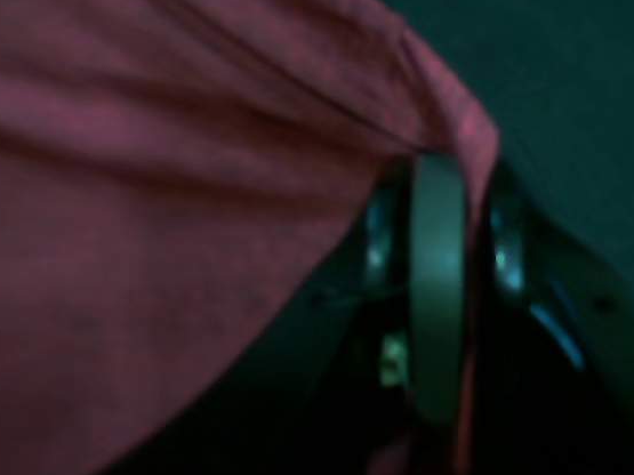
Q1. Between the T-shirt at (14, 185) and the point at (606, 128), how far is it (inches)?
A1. The Euclidean distance from the point at (606, 128) to the T-shirt at (14, 185) measures 5.1 inches.

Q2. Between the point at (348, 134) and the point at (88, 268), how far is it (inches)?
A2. The Euclidean distance from the point at (88, 268) to the point at (348, 134) measures 2.6 inches.

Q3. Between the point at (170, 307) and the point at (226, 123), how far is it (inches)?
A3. The Euclidean distance from the point at (226, 123) to the point at (170, 307) measures 1.7 inches.

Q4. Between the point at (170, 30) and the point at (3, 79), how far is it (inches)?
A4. The Euclidean distance from the point at (3, 79) to the point at (170, 30) measures 1.5 inches.

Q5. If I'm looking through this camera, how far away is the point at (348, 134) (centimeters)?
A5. Measured from the camera, the point at (348, 134) is 13.4 centimeters away.

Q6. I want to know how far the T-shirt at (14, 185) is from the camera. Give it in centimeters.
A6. Measured from the camera, the T-shirt at (14, 185) is 15.5 centimeters away.

